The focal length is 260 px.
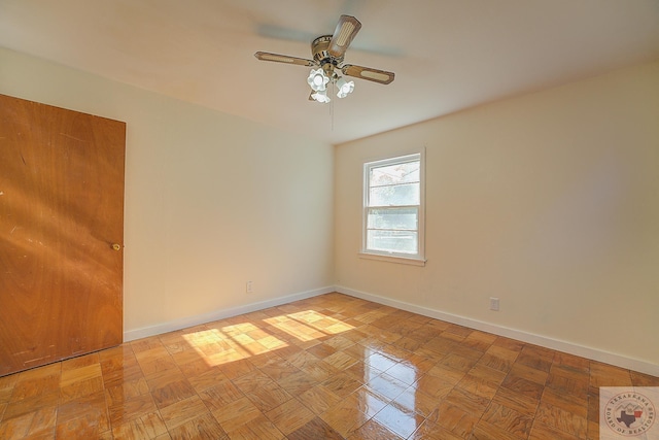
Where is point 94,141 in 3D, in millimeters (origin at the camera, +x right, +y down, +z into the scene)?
(-2054, -683, 2275)

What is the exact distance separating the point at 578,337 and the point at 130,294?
4175mm

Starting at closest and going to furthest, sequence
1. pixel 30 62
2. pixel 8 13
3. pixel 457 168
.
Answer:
pixel 8 13, pixel 30 62, pixel 457 168

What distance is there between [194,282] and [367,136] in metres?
3.05

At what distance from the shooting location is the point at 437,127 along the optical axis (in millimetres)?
3221

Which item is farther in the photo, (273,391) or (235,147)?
(235,147)

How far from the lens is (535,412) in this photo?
1.63 metres

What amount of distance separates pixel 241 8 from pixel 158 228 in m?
2.14

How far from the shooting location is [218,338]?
2627 mm

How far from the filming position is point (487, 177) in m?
2.85

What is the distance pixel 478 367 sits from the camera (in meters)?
2.14

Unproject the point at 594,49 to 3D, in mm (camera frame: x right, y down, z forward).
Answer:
(1949, -1249, 1916)

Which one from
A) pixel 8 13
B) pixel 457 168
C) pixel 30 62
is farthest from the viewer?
pixel 457 168

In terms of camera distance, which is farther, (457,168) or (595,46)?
(457,168)

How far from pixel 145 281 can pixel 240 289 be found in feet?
3.36

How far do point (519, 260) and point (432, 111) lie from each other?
186 cm

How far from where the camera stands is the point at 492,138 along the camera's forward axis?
2811 millimetres

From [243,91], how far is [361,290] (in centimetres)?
309

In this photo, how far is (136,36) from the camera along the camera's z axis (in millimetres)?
1850

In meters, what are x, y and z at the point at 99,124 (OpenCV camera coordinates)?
(-2.04, -0.85, 2.31)

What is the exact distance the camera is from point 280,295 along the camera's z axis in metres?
3.72

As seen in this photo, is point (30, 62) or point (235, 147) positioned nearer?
point (30, 62)

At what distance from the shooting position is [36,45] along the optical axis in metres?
1.97
